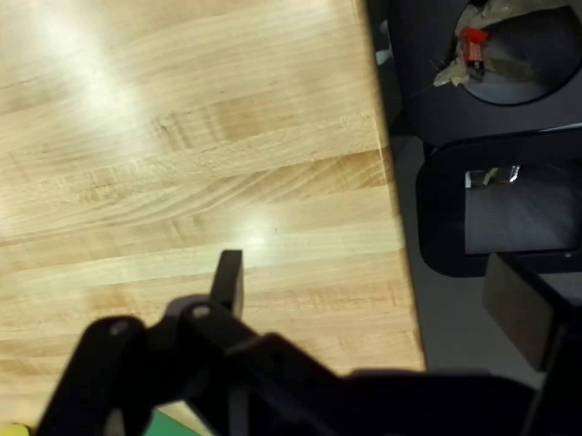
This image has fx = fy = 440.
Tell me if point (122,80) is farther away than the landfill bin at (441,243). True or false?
False.
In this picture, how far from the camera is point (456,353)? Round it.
Roughly 51 in from the viewpoint.
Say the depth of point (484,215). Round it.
Approximately 37 in.
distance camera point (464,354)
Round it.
It's about 51 in away.
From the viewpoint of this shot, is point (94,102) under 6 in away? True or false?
False.
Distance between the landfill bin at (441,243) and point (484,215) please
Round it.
It's about 7 in.
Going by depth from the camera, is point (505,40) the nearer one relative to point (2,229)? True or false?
False.
